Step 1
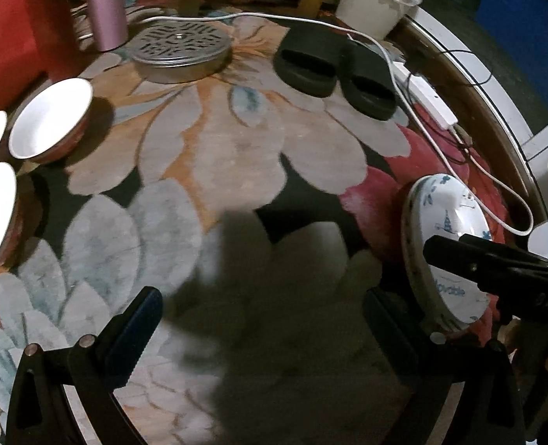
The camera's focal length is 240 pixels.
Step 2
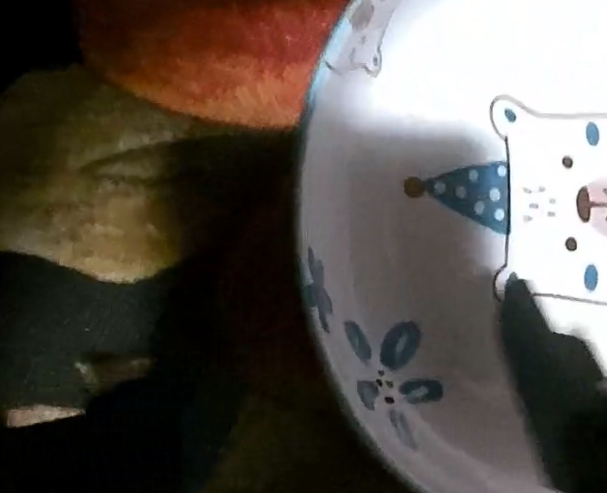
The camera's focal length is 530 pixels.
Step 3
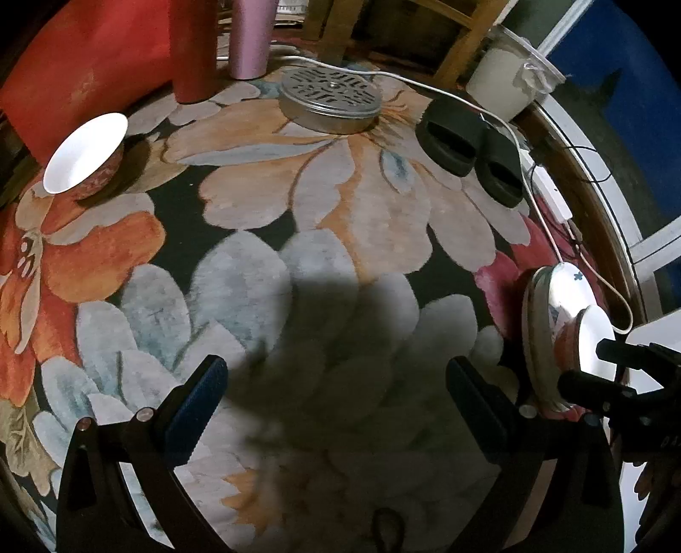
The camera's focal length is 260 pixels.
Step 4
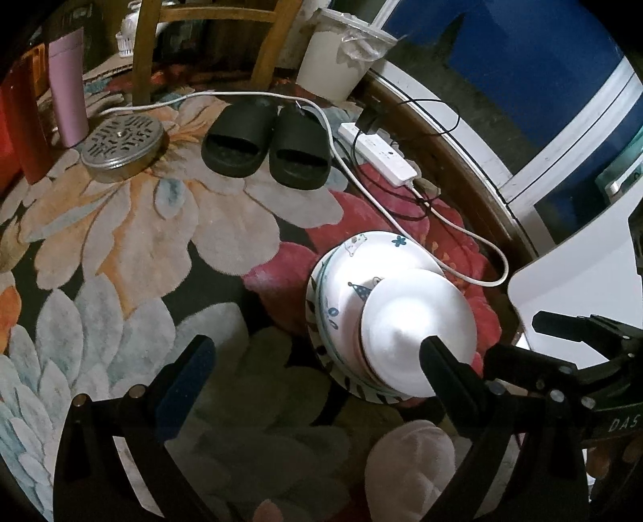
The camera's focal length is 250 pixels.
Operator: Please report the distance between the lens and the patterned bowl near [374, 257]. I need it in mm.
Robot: That's 291 mm.
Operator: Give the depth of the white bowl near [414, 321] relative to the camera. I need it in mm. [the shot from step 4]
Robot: 206 mm or so.
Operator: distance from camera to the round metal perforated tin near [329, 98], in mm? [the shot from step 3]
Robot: Depth: 253 mm.
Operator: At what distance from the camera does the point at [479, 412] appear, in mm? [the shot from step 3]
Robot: That's 76 mm.
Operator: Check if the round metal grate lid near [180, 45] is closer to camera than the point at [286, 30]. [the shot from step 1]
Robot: yes
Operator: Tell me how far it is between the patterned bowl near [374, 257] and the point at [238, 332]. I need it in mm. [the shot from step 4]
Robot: Approximately 175 mm.
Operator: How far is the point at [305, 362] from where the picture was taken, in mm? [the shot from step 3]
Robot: Around 188 mm.
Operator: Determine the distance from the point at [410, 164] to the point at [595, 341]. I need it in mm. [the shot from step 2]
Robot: I get 81 mm.
